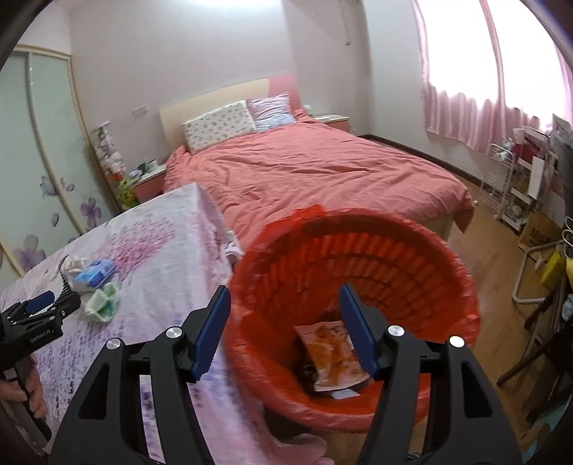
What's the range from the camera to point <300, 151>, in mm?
1346 mm.
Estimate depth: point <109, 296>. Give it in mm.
217 mm.
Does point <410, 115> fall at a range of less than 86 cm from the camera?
No.
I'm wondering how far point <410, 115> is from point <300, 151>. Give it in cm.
173.6 cm.
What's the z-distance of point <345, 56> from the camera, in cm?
203.9 cm.
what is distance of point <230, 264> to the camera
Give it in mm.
506 mm.
